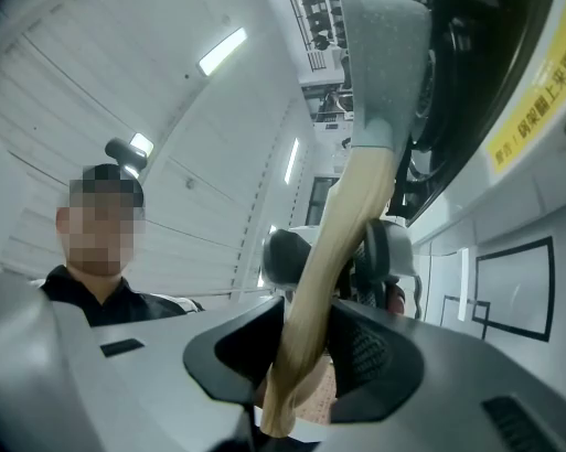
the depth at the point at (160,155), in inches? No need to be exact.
56 inches
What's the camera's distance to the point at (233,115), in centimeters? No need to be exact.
235 centimeters
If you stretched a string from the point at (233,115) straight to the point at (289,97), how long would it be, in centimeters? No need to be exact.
228 centimeters
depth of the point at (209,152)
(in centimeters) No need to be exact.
216 centimeters
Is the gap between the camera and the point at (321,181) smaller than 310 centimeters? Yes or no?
no
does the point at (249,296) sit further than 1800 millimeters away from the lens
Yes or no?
yes
